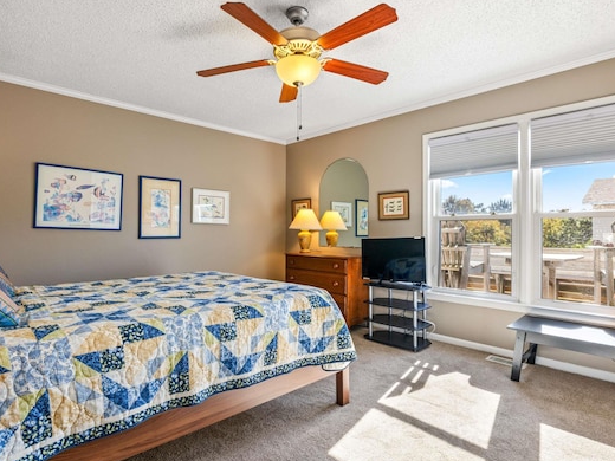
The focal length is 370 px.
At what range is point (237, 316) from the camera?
194 centimetres

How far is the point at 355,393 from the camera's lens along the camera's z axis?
2.58 m

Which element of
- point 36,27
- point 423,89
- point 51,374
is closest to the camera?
point 51,374

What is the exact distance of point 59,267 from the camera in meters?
3.39

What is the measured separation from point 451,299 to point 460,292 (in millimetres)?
121

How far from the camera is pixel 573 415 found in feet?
7.68

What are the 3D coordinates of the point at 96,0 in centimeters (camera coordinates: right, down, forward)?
(-126, -137, 213)

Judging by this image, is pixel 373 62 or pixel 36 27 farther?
pixel 373 62

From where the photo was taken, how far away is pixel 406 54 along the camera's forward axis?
287 cm

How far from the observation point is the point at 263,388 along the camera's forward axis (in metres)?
2.04

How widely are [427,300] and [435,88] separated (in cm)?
212

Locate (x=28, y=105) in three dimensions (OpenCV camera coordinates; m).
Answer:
(-2.54, -1.14, 3.22)

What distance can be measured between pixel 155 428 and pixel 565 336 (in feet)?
8.93

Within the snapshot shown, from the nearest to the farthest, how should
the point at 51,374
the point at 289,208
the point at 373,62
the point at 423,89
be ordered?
the point at 51,374 → the point at 373,62 → the point at 423,89 → the point at 289,208

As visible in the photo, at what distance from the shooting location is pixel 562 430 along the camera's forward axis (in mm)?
2152

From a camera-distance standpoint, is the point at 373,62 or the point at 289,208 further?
the point at 289,208

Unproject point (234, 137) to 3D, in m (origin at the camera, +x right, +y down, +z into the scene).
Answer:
(-0.97, -1.22, 4.81)

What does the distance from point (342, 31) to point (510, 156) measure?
2.25 meters

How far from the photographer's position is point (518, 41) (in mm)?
2705

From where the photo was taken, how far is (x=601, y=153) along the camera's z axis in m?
2.98

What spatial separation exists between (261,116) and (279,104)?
0.44 metres

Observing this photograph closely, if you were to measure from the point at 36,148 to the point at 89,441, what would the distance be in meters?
2.96

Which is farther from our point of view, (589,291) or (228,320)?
(589,291)
